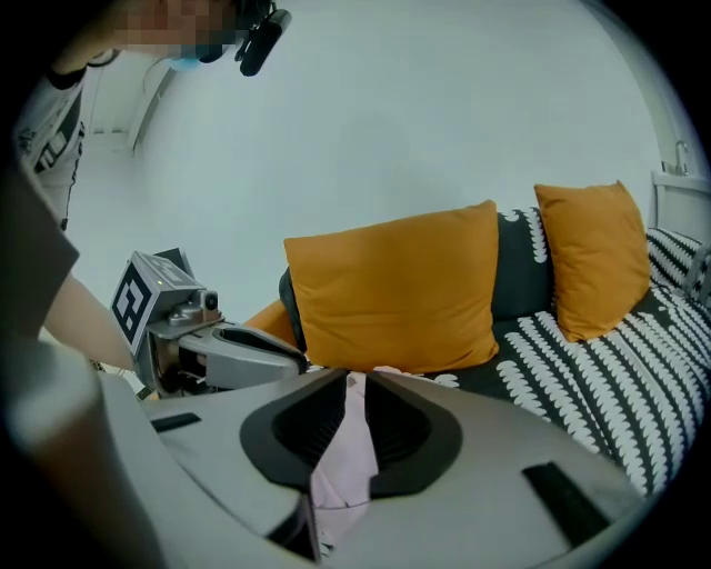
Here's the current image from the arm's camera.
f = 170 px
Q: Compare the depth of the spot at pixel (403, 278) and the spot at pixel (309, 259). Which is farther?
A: the spot at pixel (309, 259)
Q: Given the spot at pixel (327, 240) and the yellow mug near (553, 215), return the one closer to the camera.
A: yellow mug not visible
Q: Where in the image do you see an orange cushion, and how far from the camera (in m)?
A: (394, 289), 0.31 meters
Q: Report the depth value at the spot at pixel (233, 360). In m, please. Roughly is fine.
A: 0.11 meters
